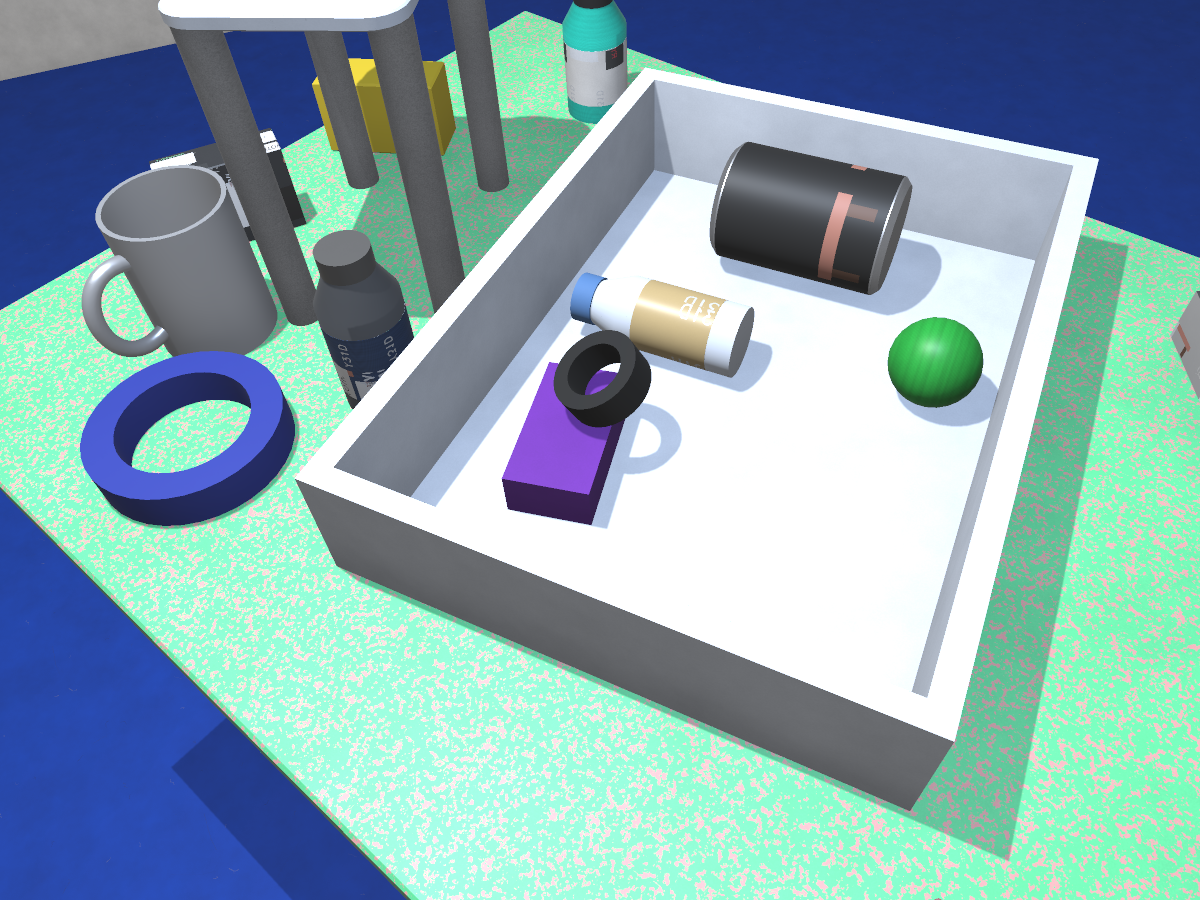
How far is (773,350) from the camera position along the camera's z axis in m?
0.571

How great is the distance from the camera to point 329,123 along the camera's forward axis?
0.718 metres

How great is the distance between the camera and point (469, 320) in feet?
1.667

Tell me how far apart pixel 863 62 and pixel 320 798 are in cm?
227.1

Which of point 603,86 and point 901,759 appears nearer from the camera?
point 901,759

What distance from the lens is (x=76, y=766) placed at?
1203mm

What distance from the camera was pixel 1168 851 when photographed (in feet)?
1.250

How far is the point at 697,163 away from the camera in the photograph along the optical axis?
0.676 metres

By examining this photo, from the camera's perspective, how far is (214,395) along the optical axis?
0.565 meters

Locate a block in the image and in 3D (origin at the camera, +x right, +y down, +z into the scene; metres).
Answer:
(560, 457), at (-0.021, 0.004, 0.488)

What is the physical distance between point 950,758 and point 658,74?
477 mm

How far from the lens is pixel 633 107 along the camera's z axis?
62.4 centimetres

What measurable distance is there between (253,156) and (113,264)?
101 mm

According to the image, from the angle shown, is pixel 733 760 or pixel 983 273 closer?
pixel 733 760

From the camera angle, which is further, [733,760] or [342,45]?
[342,45]

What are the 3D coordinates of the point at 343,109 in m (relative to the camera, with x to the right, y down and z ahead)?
(-0.180, -0.239, 0.653)

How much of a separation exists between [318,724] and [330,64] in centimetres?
43.8

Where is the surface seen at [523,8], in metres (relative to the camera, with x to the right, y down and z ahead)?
(-0.206, -1.190, 2.502)
